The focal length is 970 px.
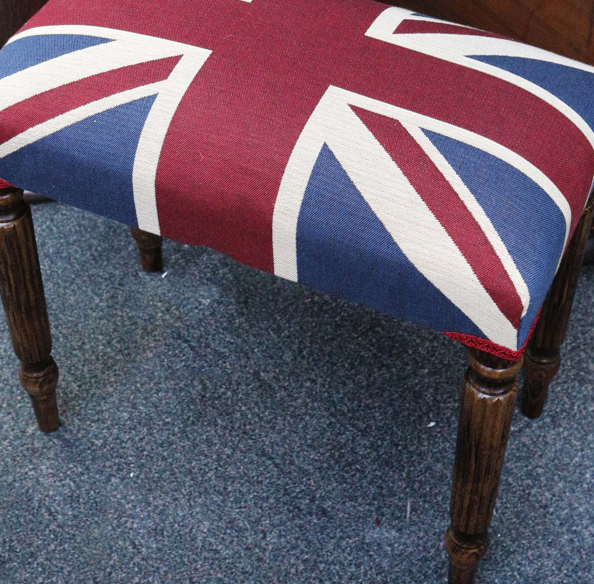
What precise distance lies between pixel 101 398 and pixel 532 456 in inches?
17.6

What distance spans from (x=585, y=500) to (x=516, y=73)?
1.47 ft

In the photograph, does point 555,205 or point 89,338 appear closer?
point 555,205

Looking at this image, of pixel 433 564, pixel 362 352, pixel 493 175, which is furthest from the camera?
pixel 362 352

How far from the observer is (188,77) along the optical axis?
70 centimetres

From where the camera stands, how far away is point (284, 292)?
3.67ft

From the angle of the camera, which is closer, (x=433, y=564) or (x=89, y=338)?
(x=433, y=564)

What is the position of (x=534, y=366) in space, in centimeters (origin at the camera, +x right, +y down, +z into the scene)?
(23, 7, 96)

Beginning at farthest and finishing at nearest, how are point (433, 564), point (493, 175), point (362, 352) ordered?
point (362, 352)
point (433, 564)
point (493, 175)

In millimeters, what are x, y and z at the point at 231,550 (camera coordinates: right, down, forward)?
(-61, 240, 905)

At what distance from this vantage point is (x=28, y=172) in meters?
0.72

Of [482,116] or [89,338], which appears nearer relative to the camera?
[482,116]

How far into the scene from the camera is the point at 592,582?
0.89 metres

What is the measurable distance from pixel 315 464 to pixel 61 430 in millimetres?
263

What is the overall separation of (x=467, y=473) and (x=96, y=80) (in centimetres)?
40

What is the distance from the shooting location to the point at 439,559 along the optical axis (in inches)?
35.5

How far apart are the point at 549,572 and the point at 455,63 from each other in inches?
18.8

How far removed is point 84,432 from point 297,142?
47 cm

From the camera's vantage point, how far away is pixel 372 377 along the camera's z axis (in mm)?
1037

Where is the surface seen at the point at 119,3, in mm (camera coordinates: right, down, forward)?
(-139, -226, 753)

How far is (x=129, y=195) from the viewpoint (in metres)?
0.69

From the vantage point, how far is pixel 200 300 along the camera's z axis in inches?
43.6

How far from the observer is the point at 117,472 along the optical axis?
96 cm
